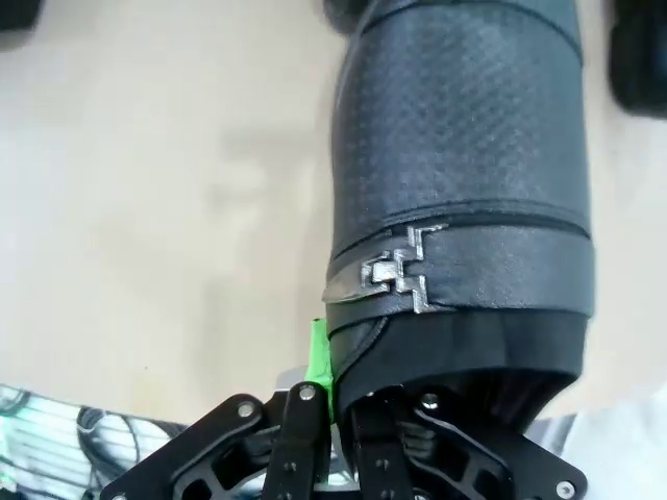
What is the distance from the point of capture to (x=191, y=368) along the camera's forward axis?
0.264m

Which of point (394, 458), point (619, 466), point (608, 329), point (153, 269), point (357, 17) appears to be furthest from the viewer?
point (619, 466)

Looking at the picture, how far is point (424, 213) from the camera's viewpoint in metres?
0.091

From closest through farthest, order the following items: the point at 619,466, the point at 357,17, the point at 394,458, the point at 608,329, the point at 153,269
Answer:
the point at 394,458 → the point at 357,17 → the point at 153,269 → the point at 608,329 → the point at 619,466

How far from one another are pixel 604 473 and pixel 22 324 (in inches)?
76.55

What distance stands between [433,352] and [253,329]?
19.7 centimetres

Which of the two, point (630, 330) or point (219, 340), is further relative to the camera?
point (630, 330)

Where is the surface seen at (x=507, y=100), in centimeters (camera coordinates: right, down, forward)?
(4.7, -4.3, 8.9)

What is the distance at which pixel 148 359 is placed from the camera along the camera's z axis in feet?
0.849

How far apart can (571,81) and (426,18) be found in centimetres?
5.2

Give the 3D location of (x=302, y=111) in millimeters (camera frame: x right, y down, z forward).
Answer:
(-21, -94, 228)

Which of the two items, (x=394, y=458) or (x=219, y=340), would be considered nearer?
(x=394, y=458)

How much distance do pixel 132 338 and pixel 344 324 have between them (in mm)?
222

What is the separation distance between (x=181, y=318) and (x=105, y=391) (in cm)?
10.7

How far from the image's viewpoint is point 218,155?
22.9cm

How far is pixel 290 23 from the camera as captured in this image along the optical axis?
21.2cm

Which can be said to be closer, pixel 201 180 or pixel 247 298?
pixel 201 180

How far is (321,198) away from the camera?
0.799 feet

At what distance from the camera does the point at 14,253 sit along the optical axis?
0.226 meters

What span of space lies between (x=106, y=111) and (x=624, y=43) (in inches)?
15.70

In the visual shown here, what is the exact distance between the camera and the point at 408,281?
88 mm

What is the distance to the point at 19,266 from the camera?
9.01 inches

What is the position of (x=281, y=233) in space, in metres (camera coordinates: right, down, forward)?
(-0.035, -0.017, 0.246)
